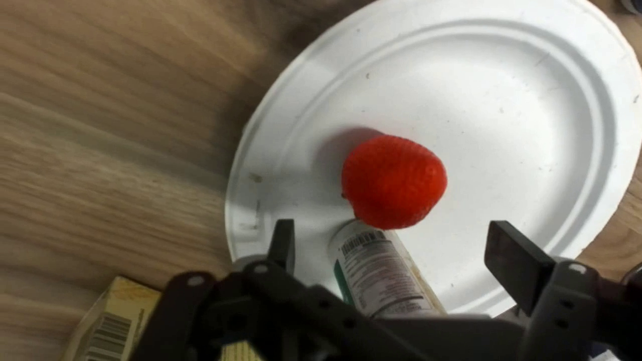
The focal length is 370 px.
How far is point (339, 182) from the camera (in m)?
0.192
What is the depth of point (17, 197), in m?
0.162
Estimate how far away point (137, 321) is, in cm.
17.8
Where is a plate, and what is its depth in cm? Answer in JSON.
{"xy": [501, 101], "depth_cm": 18.5}
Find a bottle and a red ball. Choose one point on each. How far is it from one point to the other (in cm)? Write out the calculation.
Bottle: pixel (383, 276), depth ~ 16.7 cm
Red ball: pixel (393, 182), depth ~ 15.1 cm
Offset across the image ~ 4.3 cm
Depth offset = 16.7 - 15.1 = 1.6 cm
Total distance = sqrt(offset across the image**2 + depth offset**2) = sqrt(4.3**2 + 1.6**2) = 4.6 cm
